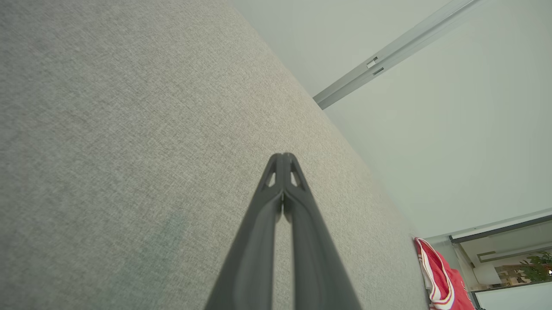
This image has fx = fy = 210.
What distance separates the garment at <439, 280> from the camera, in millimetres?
425 millimetres
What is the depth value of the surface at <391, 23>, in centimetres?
51.8 centimetres
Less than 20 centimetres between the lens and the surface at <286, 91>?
nope
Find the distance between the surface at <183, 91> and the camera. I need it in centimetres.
17.9 centimetres
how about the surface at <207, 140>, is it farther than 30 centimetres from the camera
nope
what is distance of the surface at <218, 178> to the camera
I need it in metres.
0.169 metres
